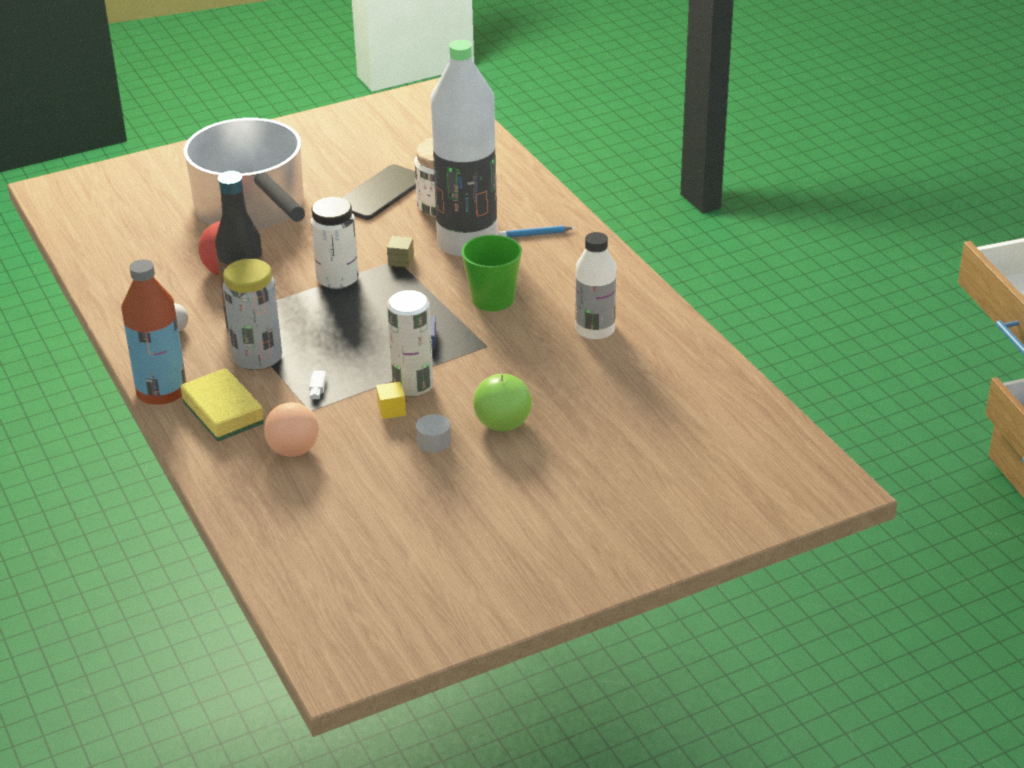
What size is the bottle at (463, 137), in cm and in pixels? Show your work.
Physical span ≈ 29.1 cm
Edge pixels: (459, 40), (468, 240)
Span in the image = √((468 - 459)² + (240 - 40)²) = 200 px
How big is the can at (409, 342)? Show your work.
Physical span ≈ 13.9 cm
Edge pixels: (407, 291), (413, 396)
Span in the image = √((413 - 407)² + (396 - 291)²) = 105 px
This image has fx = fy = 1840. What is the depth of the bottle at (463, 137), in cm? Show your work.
Depth = focal length · physical span / span in the image = 1840 · 29.1 / 200 = 267.7 cm
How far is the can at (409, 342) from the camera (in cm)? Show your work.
Depth = focal length · physical span / span in the image = 1840 · 13.9 / 105 = 243.6 cm
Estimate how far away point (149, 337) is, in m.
2.30
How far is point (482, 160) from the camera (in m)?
2.55
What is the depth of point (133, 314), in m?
2.29
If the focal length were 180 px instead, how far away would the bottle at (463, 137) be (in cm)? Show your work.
Depth = focal length · physical span / span in the image = 180 · 29.1 / 200 = 26.2 cm
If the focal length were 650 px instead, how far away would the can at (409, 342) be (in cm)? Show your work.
Depth = focal length · physical span / span in the image = 650 · 13.9 / 105 = 86.0 cm
